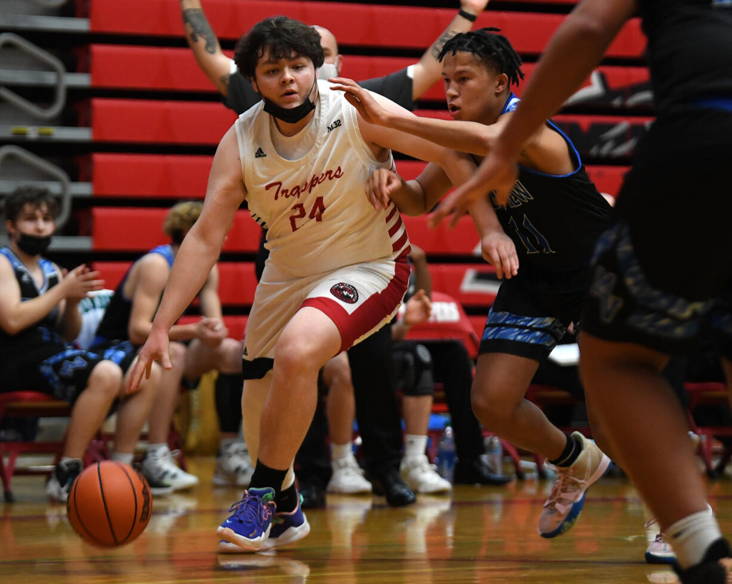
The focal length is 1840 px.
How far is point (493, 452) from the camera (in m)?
11.30
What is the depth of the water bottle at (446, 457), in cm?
1153.1
